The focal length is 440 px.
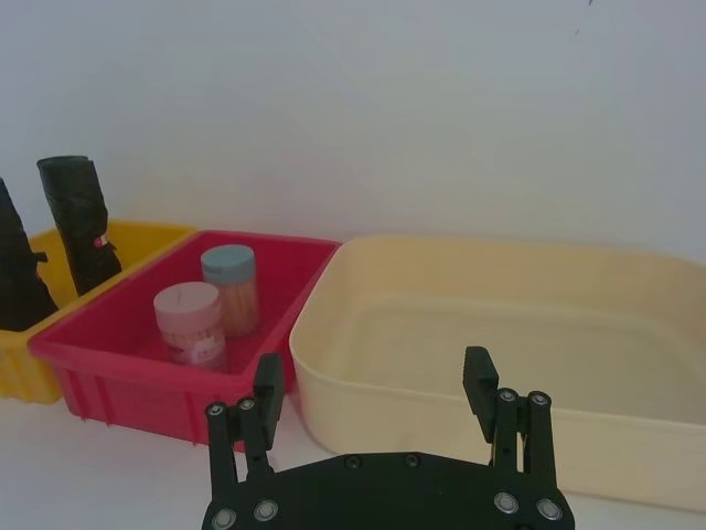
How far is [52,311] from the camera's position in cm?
39.9

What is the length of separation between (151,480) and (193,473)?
0.089 feet

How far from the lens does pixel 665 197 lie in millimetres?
461

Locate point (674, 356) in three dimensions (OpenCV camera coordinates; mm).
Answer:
(307, 88, 412)

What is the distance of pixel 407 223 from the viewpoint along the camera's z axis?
531 mm

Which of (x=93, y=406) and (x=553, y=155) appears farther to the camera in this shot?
(x=553, y=155)

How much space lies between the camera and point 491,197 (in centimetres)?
49.7

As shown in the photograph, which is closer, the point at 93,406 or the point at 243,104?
the point at 93,406

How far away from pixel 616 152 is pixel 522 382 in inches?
10.47

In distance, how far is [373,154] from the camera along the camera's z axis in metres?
0.51

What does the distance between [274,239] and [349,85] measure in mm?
190

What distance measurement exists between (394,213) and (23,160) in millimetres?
537

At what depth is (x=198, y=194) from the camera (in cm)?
57.8

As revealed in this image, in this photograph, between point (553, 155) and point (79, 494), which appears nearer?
point (79, 494)

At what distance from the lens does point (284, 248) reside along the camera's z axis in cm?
49.3

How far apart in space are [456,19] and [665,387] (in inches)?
15.55

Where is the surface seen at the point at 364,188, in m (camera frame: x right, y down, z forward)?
(0.013, -0.091, 0.525)

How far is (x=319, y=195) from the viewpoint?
1.774 ft

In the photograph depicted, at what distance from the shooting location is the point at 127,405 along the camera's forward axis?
0.32 m

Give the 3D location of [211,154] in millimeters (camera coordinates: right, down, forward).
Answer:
(-180, -139, 549)

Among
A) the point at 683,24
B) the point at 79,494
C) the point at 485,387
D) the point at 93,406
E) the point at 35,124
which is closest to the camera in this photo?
the point at 485,387

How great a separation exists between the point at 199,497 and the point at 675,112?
54.0 cm

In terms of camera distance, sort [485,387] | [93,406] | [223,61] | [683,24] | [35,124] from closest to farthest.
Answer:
[485,387]
[93,406]
[683,24]
[223,61]
[35,124]
